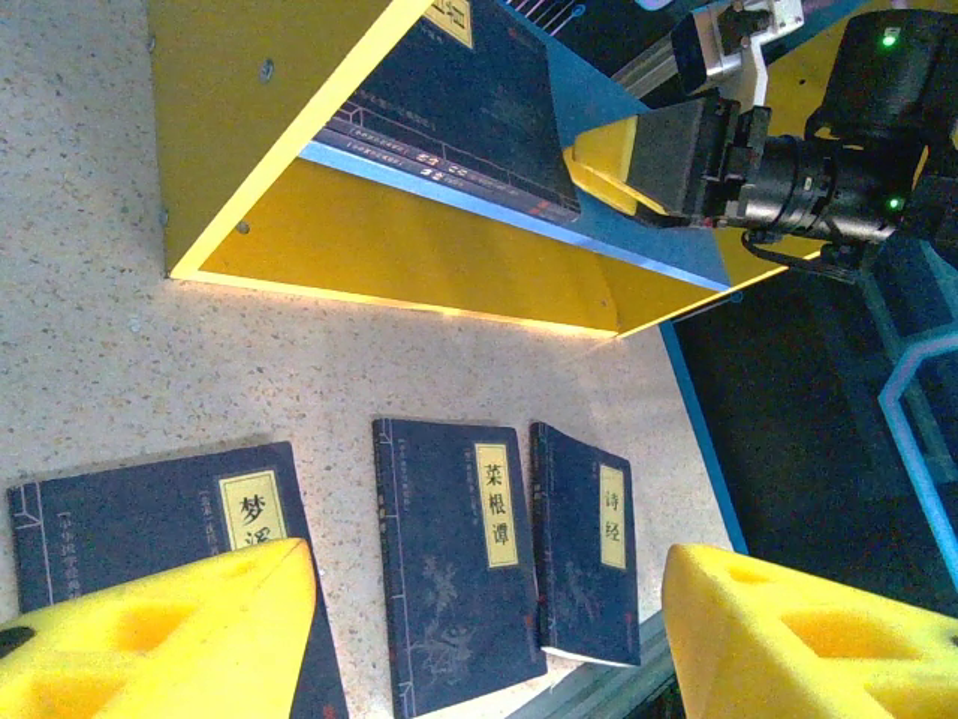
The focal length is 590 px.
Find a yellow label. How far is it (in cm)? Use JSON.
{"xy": [490, 456], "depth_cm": 45.7}
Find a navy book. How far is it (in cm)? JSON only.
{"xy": [454, 517], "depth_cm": 41.4}
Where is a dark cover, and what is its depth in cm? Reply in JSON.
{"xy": [473, 119], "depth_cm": 29.9}
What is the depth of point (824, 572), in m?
0.720
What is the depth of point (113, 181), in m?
0.332
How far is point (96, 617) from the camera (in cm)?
6.6
